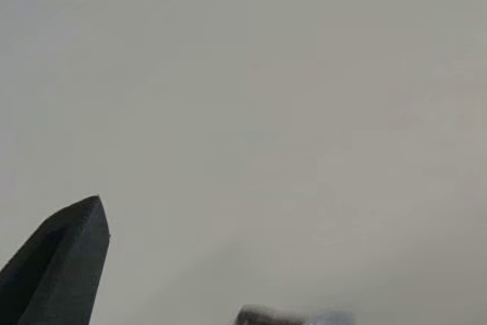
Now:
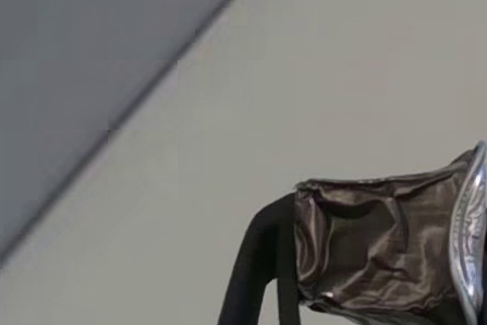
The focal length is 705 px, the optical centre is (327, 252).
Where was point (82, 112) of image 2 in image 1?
out of view
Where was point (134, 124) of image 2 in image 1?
out of view
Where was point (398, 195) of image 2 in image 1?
moved
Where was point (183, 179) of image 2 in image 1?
out of view
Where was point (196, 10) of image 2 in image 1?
out of view
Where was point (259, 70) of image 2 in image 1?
out of view
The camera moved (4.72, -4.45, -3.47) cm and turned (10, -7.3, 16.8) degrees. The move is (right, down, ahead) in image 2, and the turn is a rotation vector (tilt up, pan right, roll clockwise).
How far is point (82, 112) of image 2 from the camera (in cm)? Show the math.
Match in image 1: out of view, so can't triangulate
Estimated depth: about 27.4 cm
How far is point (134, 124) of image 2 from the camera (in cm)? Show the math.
Match in image 1: out of view, so can't triangulate
Estimated depth: about 29.3 cm
